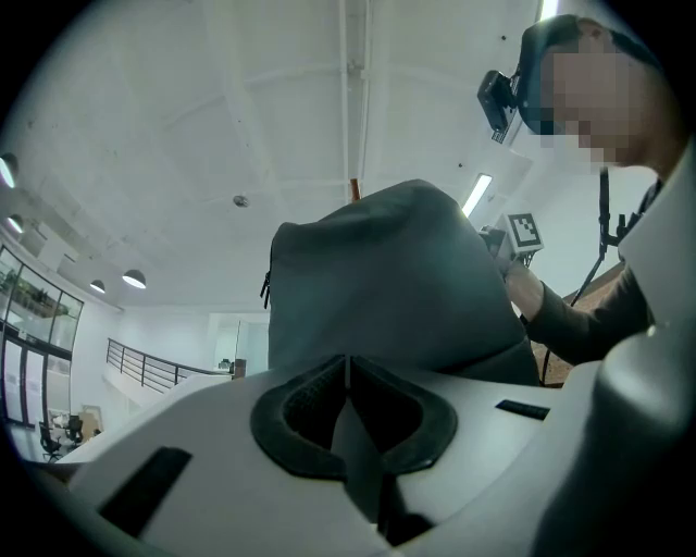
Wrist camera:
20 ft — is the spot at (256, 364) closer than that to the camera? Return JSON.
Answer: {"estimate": true}
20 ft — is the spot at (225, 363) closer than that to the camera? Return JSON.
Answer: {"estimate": true}
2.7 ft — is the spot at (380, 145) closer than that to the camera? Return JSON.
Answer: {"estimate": false}
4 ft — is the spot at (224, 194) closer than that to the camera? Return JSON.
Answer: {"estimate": false}
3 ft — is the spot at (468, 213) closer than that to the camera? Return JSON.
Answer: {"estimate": false}
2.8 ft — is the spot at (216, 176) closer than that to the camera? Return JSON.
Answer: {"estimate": false}
